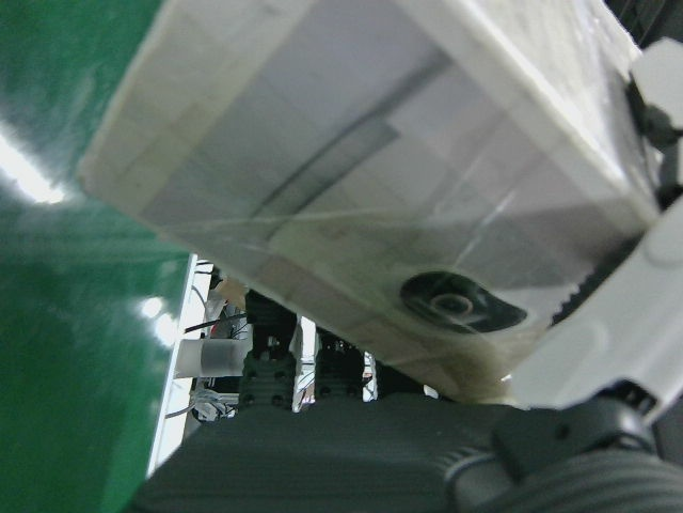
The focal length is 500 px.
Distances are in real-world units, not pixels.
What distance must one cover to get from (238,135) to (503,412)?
6.7 cm

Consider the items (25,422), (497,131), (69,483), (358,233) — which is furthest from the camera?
(69,483)

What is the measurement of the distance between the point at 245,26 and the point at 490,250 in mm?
61

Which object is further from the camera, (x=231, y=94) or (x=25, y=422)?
(x=25, y=422)

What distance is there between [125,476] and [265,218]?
19.2 centimetres

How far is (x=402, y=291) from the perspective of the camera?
4.47 inches

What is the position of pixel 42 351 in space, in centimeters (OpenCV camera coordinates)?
(-10.3, 3.1, 17.0)

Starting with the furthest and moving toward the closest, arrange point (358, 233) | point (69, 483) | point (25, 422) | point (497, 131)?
point (69, 483) → point (25, 422) → point (358, 233) → point (497, 131)

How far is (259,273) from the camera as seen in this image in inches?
4.55

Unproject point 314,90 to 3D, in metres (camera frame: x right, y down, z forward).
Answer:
(-0.005, -0.028, 0.081)

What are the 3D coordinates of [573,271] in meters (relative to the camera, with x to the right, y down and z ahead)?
(0.047, 0.002, 0.100)

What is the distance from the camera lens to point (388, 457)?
7.8cm

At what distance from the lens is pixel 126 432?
0.765ft

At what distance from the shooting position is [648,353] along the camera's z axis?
74 mm

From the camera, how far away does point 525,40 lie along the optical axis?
8.0cm

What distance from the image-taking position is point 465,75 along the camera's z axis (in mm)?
76

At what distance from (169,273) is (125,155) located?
7.67 inches

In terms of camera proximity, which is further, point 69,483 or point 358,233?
point 69,483

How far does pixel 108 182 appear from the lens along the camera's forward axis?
0.334 feet

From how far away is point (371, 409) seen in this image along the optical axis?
0.290 ft

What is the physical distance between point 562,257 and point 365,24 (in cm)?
5.8
